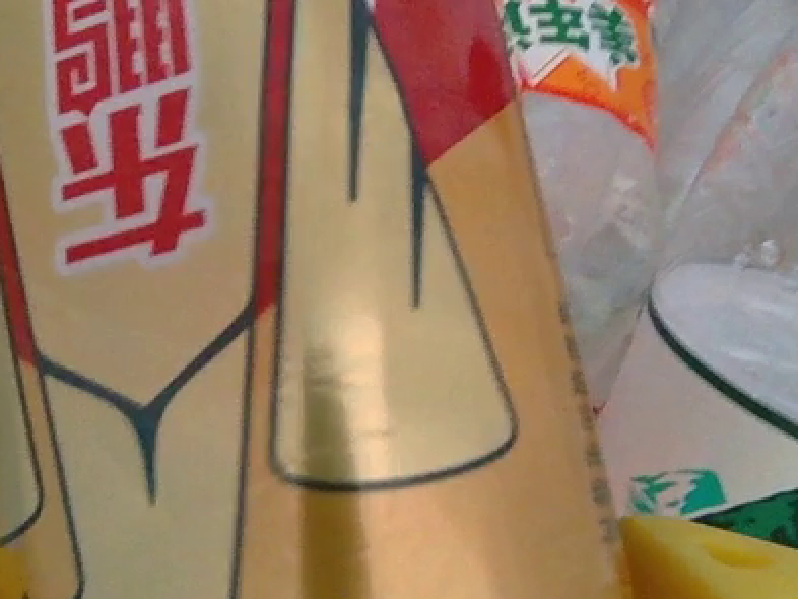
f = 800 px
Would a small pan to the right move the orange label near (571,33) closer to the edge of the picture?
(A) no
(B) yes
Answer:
(A)
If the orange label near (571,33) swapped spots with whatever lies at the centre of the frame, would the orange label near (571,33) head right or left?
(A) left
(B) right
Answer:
(A)
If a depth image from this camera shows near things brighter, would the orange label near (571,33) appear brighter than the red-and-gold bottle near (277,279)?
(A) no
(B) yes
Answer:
(A)
